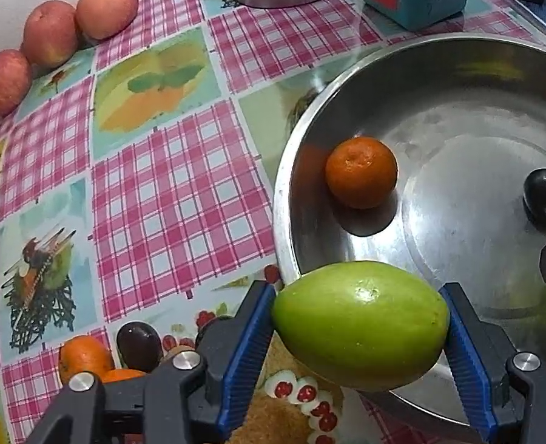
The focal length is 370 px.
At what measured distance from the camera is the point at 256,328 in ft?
0.316

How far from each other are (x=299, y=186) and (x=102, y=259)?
0.460 ft

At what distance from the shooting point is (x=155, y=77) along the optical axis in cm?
28.9

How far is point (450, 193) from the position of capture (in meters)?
0.187

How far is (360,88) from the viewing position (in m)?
0.200

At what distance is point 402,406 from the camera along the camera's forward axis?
12.2cm

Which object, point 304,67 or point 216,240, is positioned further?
point 304,67

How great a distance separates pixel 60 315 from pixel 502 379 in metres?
0.249

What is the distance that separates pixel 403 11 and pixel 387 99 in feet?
0.305

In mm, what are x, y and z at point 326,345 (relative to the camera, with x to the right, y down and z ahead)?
(13, 32, 93)

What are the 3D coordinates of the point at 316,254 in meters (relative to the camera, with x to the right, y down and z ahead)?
(0.020, 0.015, 0.172)

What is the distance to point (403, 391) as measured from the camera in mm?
129

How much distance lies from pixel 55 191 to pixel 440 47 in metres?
0.302

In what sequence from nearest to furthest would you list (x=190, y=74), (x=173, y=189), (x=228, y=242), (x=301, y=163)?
1. (x=301, y=163)
2. (x=228, y=242)
3. (x=173, y=189)
4. (x=190, y=74)

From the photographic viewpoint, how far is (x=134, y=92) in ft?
0.942

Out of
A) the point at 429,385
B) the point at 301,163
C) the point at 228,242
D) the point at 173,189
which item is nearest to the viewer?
the point at 429,385

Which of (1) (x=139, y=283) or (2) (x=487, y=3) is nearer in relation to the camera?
(1) (x=139, y=283)

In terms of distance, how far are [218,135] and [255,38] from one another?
100 mm

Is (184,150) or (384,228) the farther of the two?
(184,150)

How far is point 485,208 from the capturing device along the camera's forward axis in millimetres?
179

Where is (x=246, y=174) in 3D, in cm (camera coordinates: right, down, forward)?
(-1.7, -2.8, 22.5)

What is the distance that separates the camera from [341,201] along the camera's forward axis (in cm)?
18.6

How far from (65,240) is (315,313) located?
0.219 meters
